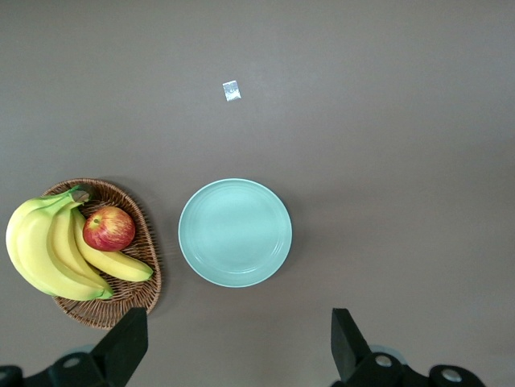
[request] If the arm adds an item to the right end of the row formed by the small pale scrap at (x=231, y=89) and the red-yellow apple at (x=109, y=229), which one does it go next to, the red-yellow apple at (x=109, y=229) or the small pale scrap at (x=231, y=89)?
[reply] the small pale scrap
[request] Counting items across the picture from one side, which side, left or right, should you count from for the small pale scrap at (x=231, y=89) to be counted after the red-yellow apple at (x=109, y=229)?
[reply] left
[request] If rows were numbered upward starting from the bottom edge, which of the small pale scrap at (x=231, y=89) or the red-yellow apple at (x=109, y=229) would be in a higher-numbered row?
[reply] the small pale scrap
